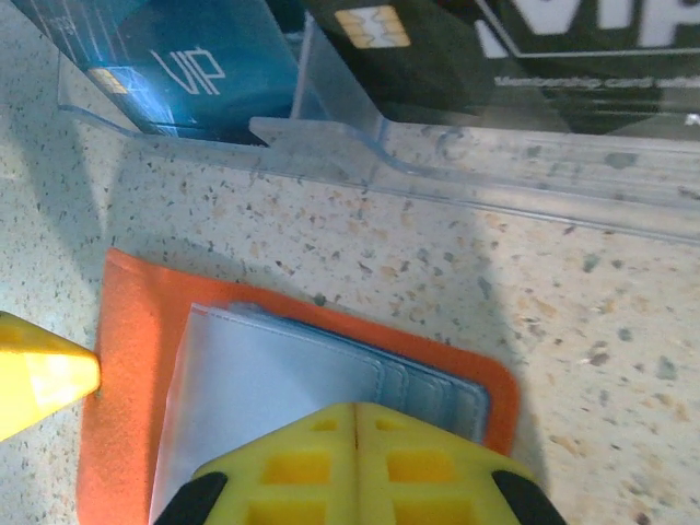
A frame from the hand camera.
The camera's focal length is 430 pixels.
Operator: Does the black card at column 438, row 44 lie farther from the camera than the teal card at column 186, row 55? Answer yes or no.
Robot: no
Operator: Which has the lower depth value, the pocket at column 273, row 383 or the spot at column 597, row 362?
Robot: spot at column 597, row 362
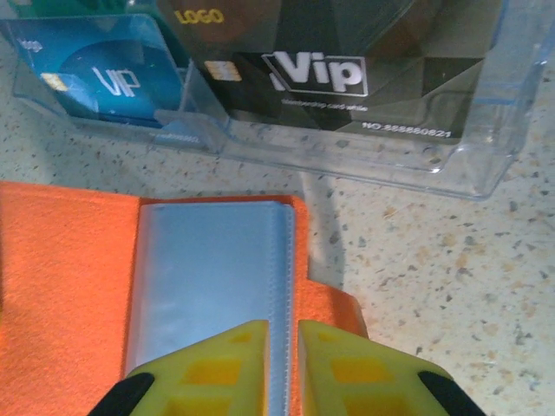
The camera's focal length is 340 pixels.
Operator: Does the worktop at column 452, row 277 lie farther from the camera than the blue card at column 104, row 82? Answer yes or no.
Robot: no
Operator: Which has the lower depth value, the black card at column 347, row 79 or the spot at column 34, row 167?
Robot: black card at column 347, row 79
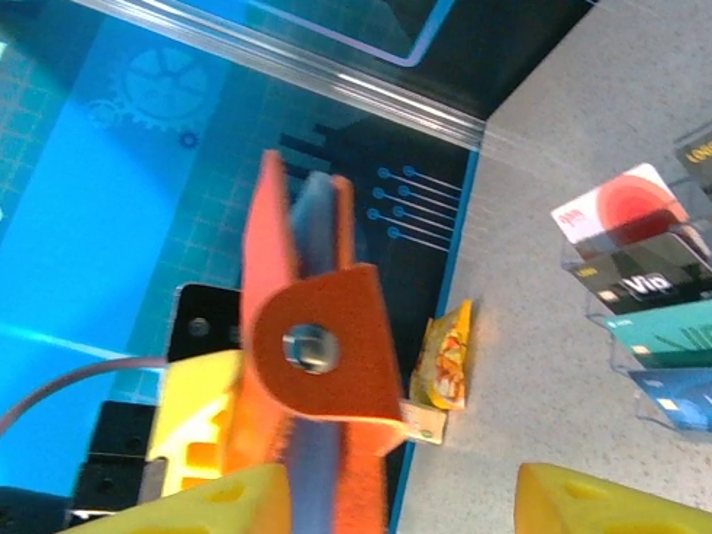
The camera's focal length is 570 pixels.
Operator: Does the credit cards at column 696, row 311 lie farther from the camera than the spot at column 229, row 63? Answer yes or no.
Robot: no
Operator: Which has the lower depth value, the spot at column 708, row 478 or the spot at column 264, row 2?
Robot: spot at column 708, row 478
